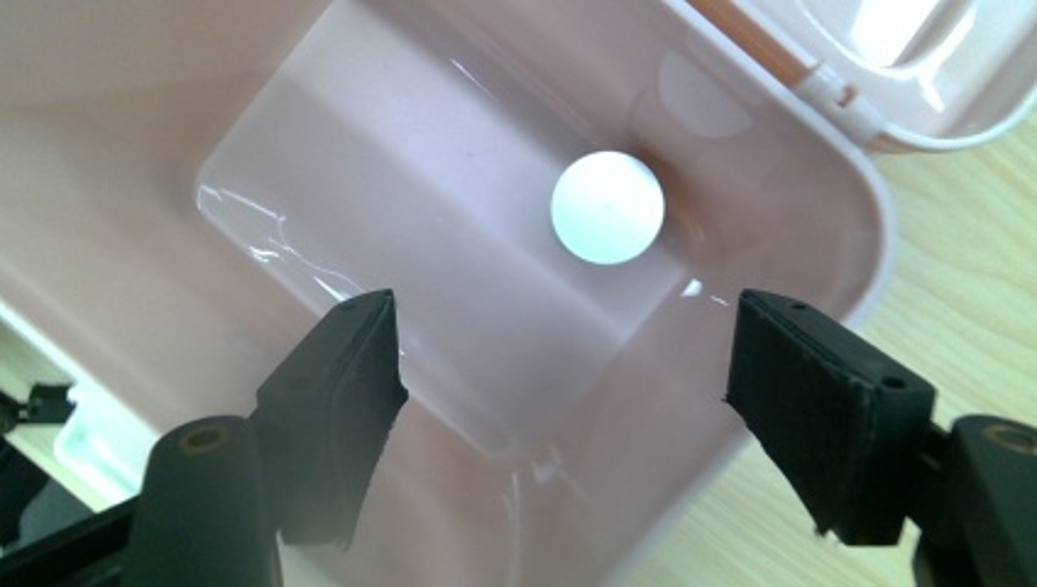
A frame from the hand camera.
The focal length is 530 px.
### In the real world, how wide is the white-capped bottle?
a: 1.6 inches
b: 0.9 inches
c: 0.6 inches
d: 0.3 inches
a

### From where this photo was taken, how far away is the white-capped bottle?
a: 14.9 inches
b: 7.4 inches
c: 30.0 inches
b

